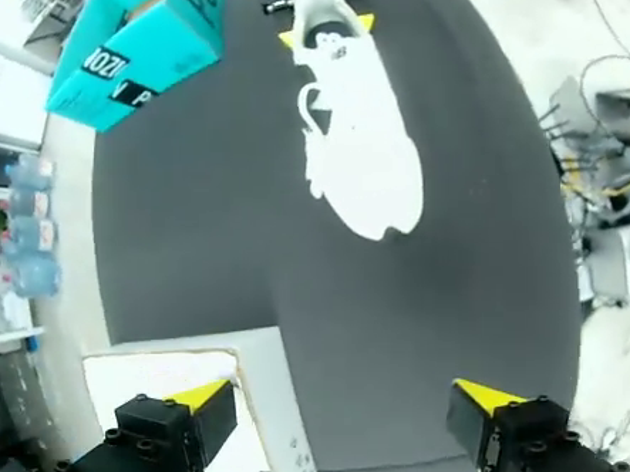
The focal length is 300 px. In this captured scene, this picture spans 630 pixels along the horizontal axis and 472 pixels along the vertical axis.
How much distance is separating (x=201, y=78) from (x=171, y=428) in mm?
479

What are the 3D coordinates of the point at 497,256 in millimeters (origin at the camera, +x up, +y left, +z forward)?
(-18, -197, 284)

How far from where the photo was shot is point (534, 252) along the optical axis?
27.3cm

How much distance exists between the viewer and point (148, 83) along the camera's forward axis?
1.271ft

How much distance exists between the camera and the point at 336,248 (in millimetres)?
327

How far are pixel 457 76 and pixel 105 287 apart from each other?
0.613m

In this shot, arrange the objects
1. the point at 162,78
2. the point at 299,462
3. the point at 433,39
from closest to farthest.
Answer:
the point at 299,462, the point at 433,39, the point at 162,78

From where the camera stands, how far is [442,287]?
0.296 m

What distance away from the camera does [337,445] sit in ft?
0.997

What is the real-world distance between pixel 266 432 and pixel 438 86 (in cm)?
43.4

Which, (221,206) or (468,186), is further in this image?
(221,206)

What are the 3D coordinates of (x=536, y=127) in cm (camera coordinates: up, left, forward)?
(14.8, -26.9, 28.3)

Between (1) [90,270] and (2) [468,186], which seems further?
(1) [90,270]

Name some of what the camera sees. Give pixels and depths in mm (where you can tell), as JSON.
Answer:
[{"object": "teal box", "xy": [151, 23]}, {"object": "sneaker", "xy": [353, 110], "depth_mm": 265}]

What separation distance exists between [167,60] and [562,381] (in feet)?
2.286

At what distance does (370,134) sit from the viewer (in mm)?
263

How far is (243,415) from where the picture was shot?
0.767 feet

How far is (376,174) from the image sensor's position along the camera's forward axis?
26.6 cm
